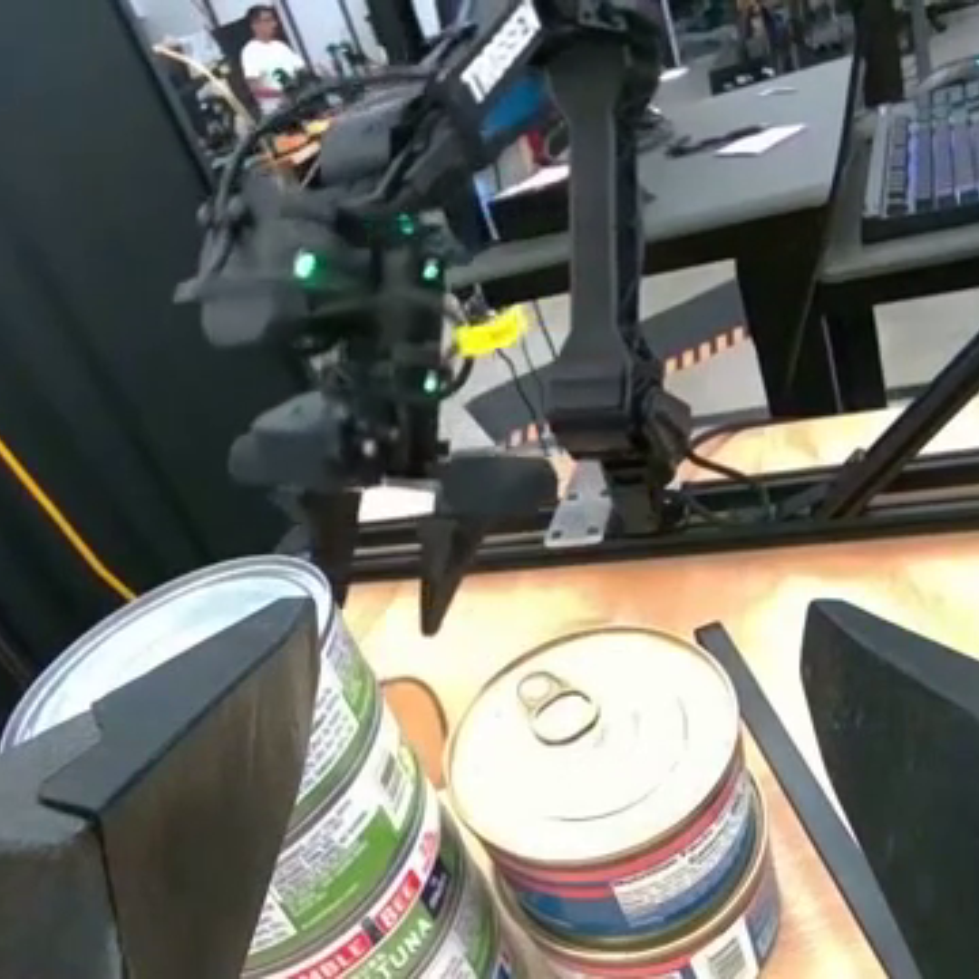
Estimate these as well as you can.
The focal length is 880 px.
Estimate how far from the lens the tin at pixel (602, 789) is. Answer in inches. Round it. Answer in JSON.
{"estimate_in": 10}
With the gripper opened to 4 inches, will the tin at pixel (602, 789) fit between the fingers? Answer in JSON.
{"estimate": true}
